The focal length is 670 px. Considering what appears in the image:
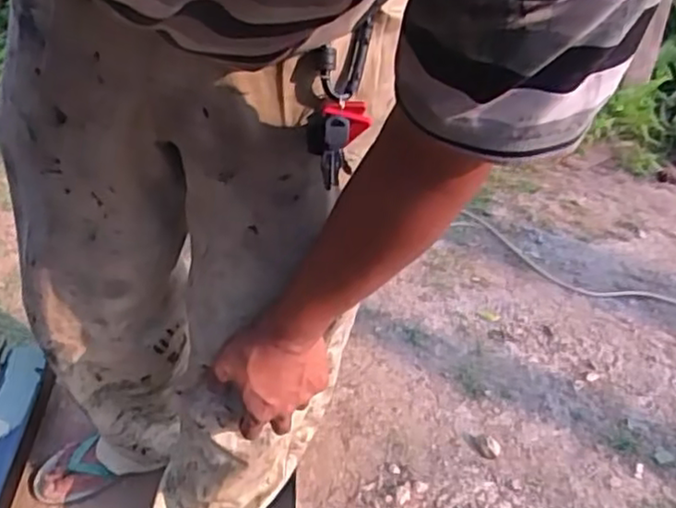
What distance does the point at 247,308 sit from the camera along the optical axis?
2.006 feet

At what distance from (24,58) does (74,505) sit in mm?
711

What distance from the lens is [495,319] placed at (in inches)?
59.16

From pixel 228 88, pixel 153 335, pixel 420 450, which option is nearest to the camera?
pixel 228 88

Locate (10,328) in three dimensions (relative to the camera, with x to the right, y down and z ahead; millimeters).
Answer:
(-647, 147, 1287)

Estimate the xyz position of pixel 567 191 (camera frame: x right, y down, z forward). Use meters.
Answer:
(0.667, -0.183, 2.032)

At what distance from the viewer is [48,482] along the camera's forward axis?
1007mm

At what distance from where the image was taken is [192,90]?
0.53 m

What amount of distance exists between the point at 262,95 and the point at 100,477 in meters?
0.74

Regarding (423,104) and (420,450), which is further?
(420,450)

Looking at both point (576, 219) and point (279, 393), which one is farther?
point (576, 219)

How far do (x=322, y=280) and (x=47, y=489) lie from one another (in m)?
0.73

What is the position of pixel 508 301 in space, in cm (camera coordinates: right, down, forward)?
(38.1, 10.6, 156.0)

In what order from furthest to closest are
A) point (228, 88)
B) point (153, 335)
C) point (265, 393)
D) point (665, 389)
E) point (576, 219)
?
1. point (576, 219)
2. point (665, 389)
3. point (153, 335)
4. point (265, 393)
5. point (228, 88)

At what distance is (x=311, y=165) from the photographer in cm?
54.2

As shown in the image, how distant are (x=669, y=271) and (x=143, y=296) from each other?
55.50 inches

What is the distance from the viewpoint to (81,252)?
0.67 m

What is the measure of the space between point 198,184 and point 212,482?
1.283 ft

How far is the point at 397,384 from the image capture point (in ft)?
4.26

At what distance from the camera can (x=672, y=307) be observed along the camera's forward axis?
1.62 meters

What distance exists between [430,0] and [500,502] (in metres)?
0.97

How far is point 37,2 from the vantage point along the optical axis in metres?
0.55

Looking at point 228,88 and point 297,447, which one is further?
point 297,447
